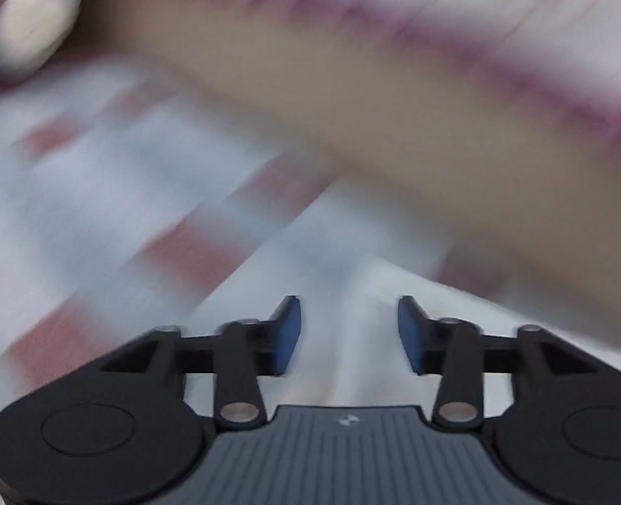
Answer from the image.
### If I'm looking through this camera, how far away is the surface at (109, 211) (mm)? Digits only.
300

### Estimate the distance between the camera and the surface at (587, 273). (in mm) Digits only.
311

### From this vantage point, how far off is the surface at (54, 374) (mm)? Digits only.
179

